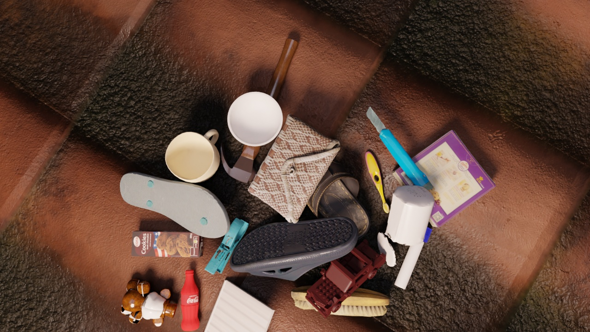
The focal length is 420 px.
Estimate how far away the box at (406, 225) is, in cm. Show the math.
Endpoints: (418, 185), (390, 266)
Physical span ~ 16.9 cm
Span in the image = sqrt((418 - 390)**2 + (266 - 185)**2) = 86 px
Depth = focal length * physical span / span in the image = 420 * 16.9 / 86 = 82.5 cm
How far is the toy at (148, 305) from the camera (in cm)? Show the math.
Endpoints: (121, 304), (176, 304)
Physical span ~ 11.3 cm
Span in the image = 176 - 121 = 55 px
Depth = focal length * physical span / span in the image = 420 * 11.3 / 55 = 86.3 cm
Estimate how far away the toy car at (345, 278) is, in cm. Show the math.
Endpoints: (312, 305), (374, 249)
Physical span ~ 15.9 cm
Span in the image = sqrt((374 - 312)**2 + (305 - 249)**2) = 84 px
Depth = focal length * physical span / span in the image = 420 * 15.9 / 84 = 79.5 cm
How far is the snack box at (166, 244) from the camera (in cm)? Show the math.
Endpoints: (131, 243), (202, 245)
Physical span ~ 14.8 cm
Span in the image = sqrt((202 - 131)**2 + (245 - 243)**2) = 71 px
Depth = focal length * physical span / span in the image = 420 * 14.8 / 71 = 87.5 cm
